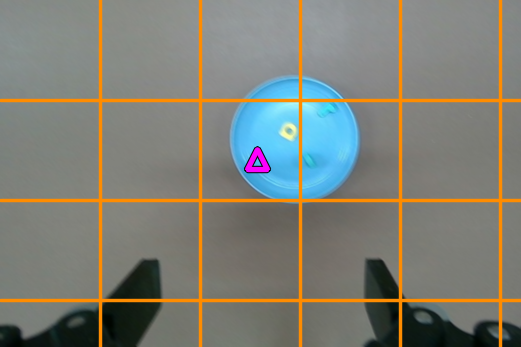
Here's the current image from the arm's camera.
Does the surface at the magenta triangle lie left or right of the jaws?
left

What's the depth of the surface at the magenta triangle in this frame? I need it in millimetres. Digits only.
556

